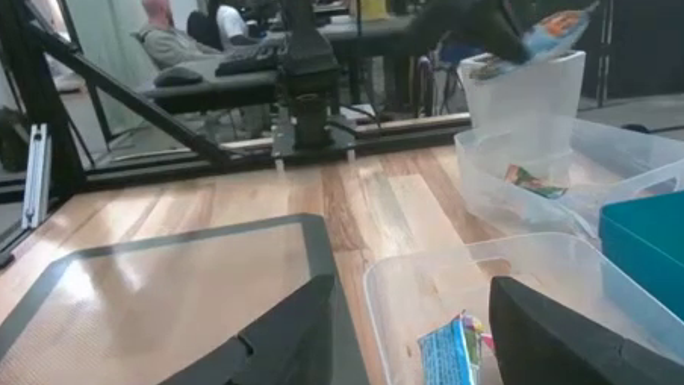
Q1. What's the as-the-crow-flies distance from point (432, 229) to point (82, 363)?
[a] 86mm
[b] 329mm
[c] 168mm
A1. b

Q2. What is the distance between point (180, 281) and point (675, 53), measured point to point?
[a] 3752mm
[b] 1380mm
[c] 837mm
[d] 2275mm
A2. a

Q3. Need the closer of point (15, 64) and point (645, 87) to the camera.
[a] point (15, 64)
[b] point (645, 87)
A3. a

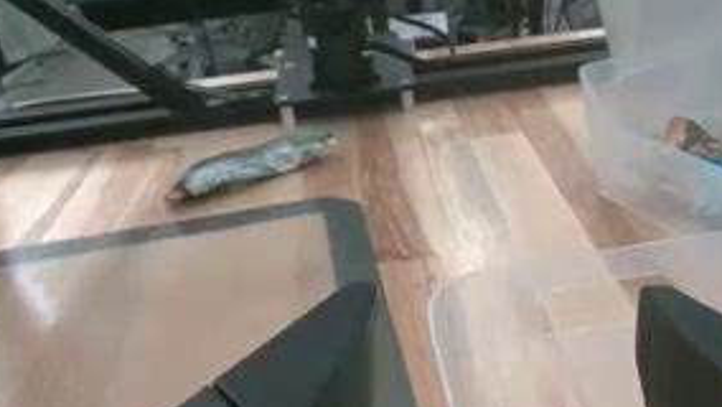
Q4. What's the as-the-crow-flies distance from point (573, 319) to point (36, 393)?
[a] 268mm
[b] 131mm
A4. a

Q5. What is the distance between point (57, 103) and point (95, 362), measured point to point?
[a] 441mm
[b] 864mm
A5. a

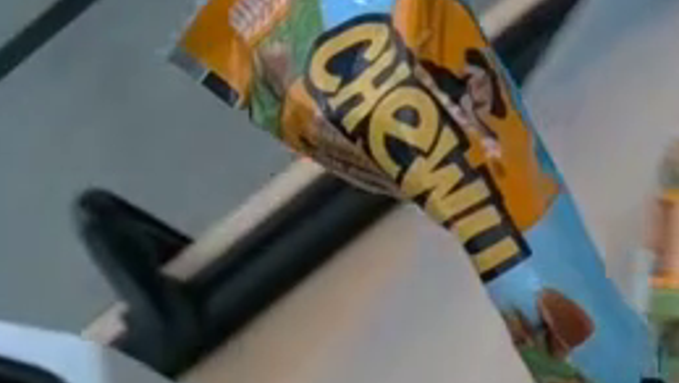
Q6. What's the as-the-crow-flies distance from point (454, 100) to point (635, 253)?
[a] 105mm
[b] 196mm
A6. b

Q7. What is the distance between point (329, 282) and point (588, 106), measured point to point?
[a] 113mm
[b] 56mm
A7. a

